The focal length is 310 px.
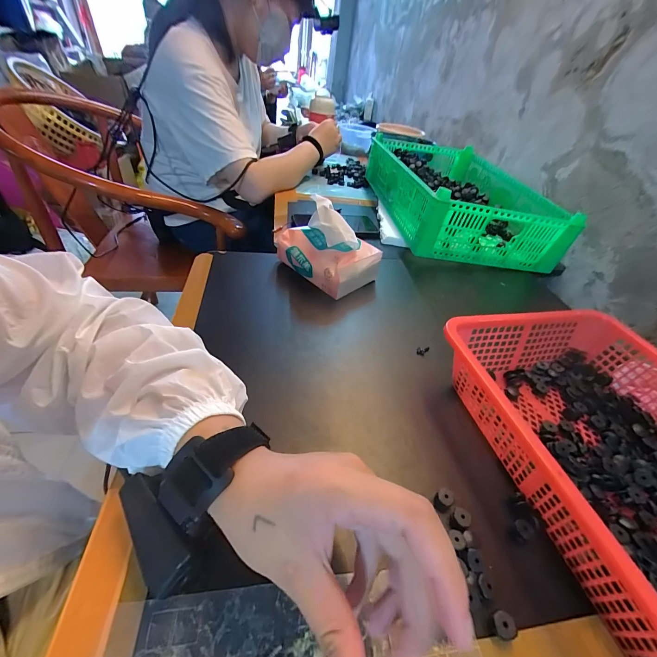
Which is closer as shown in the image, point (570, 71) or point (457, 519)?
point (457, 519)

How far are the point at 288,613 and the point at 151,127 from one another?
3.098 feet

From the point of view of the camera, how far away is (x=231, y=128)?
0.647 meters

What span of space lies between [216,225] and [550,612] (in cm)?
85.2

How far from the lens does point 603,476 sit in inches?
10.46

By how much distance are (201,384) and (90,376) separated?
8.3 centimetres

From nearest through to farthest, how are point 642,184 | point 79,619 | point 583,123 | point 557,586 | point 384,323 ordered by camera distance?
point 79,619 < point 557,586 < point 384,323 < point 642,184 < point 583,123

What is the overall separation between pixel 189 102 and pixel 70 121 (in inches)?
47.71

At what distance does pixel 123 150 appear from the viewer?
174.0 cm

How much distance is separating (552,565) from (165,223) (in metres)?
1.073

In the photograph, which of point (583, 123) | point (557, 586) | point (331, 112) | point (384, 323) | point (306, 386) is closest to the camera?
point (557, 586)

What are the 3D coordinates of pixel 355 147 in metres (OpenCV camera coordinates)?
(0.094, -0.642, 1.081)

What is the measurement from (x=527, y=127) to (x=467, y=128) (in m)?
0.272

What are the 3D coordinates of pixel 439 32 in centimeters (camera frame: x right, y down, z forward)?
(40.8, -108.4, 111.9)

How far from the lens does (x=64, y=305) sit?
24.2cm

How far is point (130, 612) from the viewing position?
181mm

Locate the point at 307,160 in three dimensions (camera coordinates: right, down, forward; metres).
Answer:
(-0.053, -0.433, 0.785)

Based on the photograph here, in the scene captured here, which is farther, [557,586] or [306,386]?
[306,386]

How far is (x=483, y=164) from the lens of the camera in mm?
771

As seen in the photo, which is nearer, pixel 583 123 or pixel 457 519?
pixel 457 519

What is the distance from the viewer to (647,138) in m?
0.494

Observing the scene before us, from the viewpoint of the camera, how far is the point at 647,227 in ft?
1.614

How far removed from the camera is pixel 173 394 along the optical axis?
218 mm
